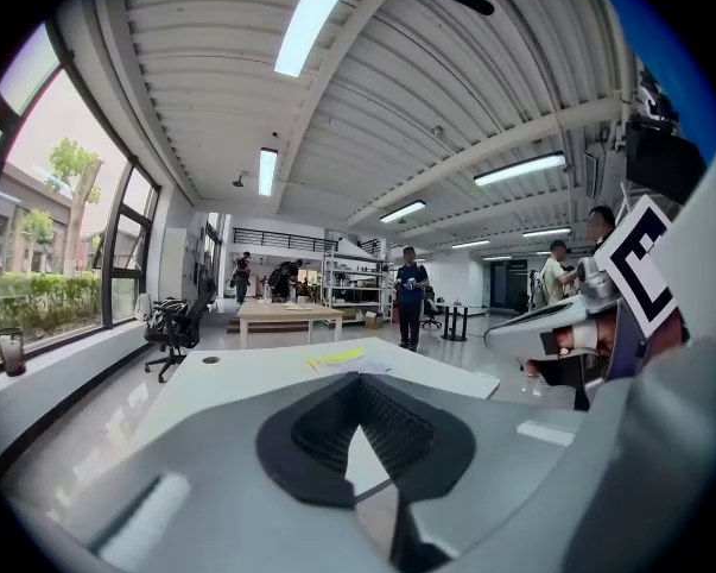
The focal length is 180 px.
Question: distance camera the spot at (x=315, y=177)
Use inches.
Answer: 111.8 in or so.

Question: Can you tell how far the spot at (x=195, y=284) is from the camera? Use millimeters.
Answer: It's 2778 mm away.

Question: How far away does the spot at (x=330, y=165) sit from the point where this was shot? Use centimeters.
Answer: Approximately 251.5 cm.

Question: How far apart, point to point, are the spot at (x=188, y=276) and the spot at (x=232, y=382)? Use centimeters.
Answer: About 339.9 cm.

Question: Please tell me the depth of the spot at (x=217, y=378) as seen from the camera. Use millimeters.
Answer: 371 mm.

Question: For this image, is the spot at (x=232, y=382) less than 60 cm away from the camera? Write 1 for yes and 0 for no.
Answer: 1

